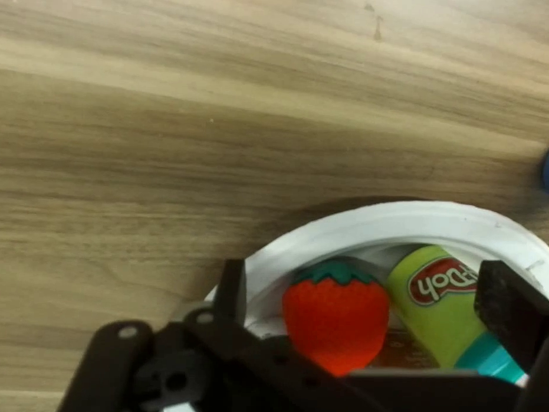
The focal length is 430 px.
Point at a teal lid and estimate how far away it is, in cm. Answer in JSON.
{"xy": [489, 358], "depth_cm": 14.9}
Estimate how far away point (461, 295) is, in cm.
16.9
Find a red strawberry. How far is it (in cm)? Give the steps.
Location: (337, 316)
Endpoints: (285, 327), (388, 322)
Apparent span = √((388 - 285)² + (327 - 322)²) = 103 px
True span ≈ 4.2 cm
Depth = focal length × true span / apparent span = 430 × 4.2 / 103 = 17.5 cm
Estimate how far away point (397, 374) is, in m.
0.097
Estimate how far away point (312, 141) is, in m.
0.183
